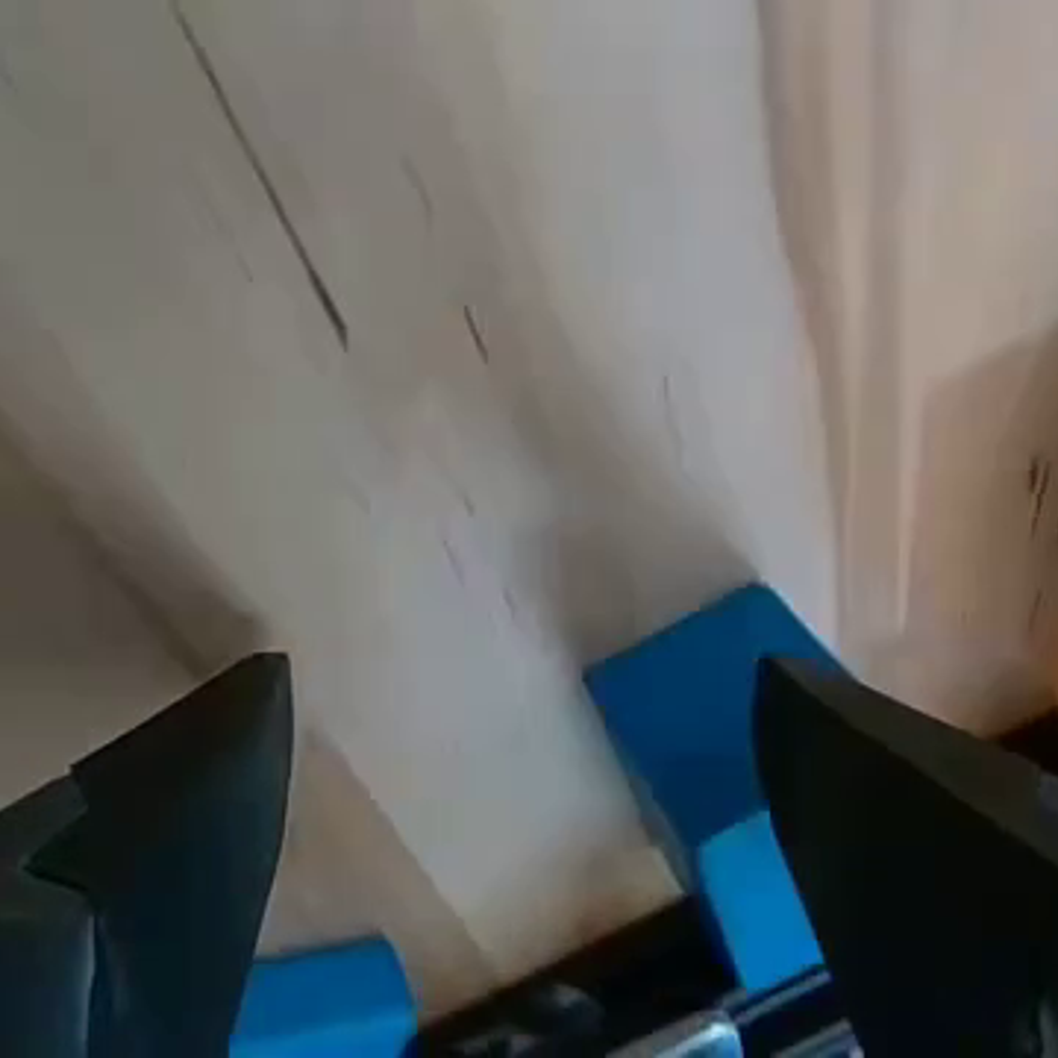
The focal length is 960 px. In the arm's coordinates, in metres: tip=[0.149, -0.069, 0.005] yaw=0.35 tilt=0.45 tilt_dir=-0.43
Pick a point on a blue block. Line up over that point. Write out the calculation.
Blue block: at (706, 733)
Where the gripper would land: (481, 627)
Gap right in the image: about 0.026 m
Gap up in the image: about -0.014 m
Image right, in the arm's axes = (cos(yaw), sin(yaw)) = (cos(0.35), sin(0.35)) = (0.939, 0.343)
Image up, in the arm's axes = (-sin(yaw), cos(yaw)) = (-0.343, 0.939)
Move = gap right * image right + gap up * image up = 0.026 * (0.939, 0.343) + (-0.014) * (-0.343, 0.939) = (0.029, -0.004) m
New position = tip + move = (0.149, -0.069) + (0.029, -0.004) = (0.178, -0.073) m
Length of the move = sqrt(0.029^2 + (-0.004)^2) = 0.029 m
Lined up before the move (within 0.02 m)? 0.029 >= 0.02, so no
